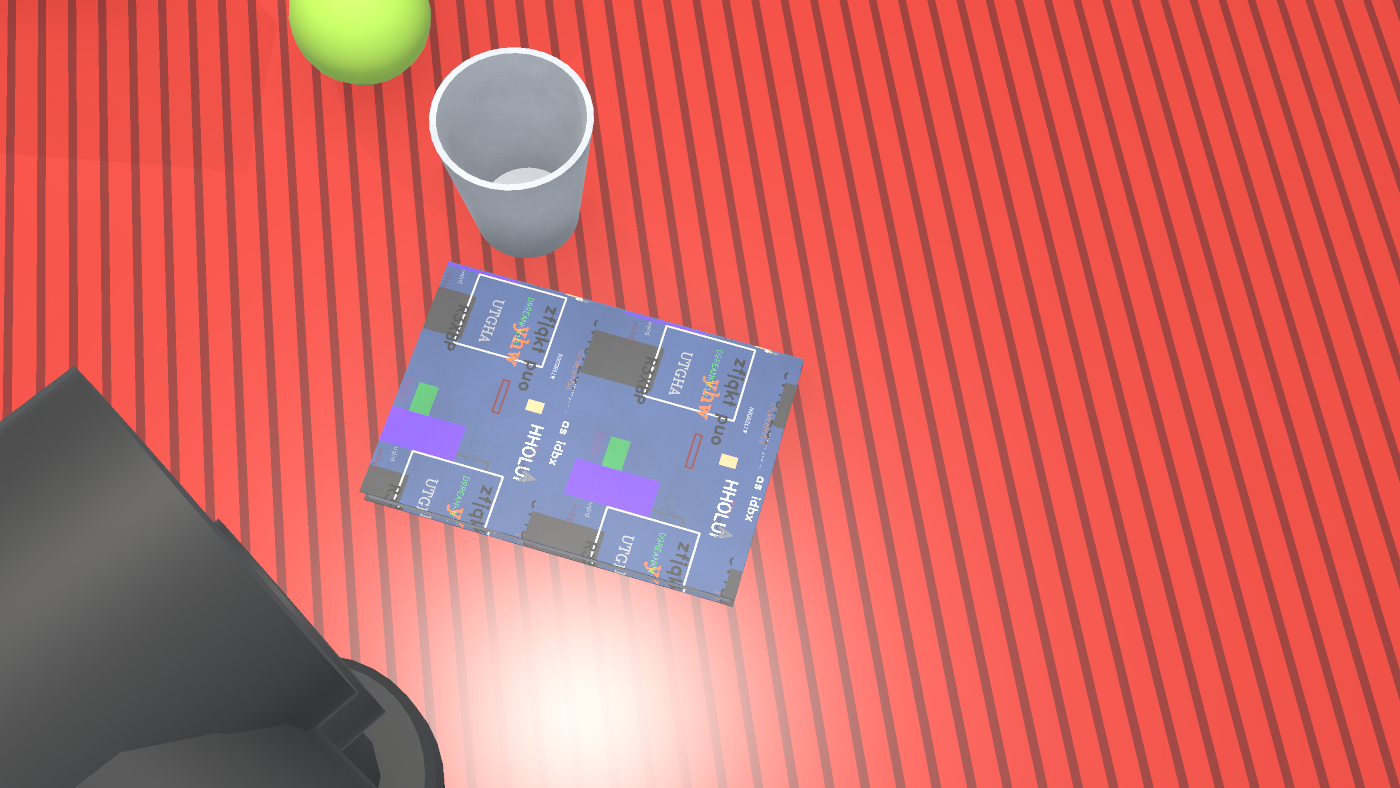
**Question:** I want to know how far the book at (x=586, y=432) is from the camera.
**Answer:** approximately 731 mm

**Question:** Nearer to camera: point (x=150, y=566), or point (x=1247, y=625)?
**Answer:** point (x=150, y=566)

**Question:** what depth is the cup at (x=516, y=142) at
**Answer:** approximately 771 mm

